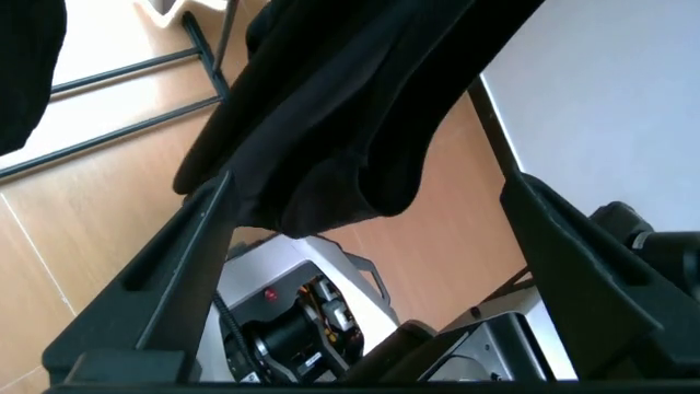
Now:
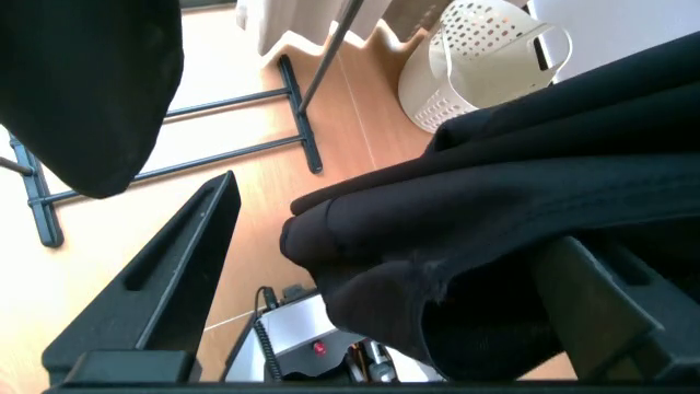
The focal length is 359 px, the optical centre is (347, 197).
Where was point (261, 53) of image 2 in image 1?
[162, 11]
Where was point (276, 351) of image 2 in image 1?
[228, 305]
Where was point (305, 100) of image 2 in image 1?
[218, 57]
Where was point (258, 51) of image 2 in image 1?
[157, 10]
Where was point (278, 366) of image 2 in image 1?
[233, 317]
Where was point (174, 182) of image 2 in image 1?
[88, 160]
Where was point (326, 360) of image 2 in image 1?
[278, 305]
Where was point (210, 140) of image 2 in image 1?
[121, 111]
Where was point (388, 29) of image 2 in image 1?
out of view
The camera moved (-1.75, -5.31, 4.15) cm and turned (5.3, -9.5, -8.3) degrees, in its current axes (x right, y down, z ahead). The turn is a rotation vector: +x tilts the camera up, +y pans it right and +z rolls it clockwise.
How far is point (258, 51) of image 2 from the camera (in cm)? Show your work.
Same point in image 1: (157, 10)
Lens distortion: small
With the camera's turn undone = (157, 10) rotated by (-5.3, 9.5, 8.3) degrees = (257, 42)
Disparity in y = 42 - 51 = -9 px, too small to triangulate
Depth by eye ~ 112.9 cm
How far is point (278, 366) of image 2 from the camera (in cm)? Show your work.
Same point in image 1: (233, 317)
Lens distortion: small
With the camera's turn undone = (233, 317) rotated by (-5.3, 9.5, 8.3) degrees = (275, 336)
Disparity in y = 336 - 366 = -30 px
Pixels from centre = 336 - 197 = 139 px
Depth = (focal length * move down - pixels from centre * move ahead) / disparity = (359 * (-5.31) - 139 * 4.15) / (-30) = (-1906.29 - 576.85) / (-30) = -2483.14 / (-30) = 82.8 cm
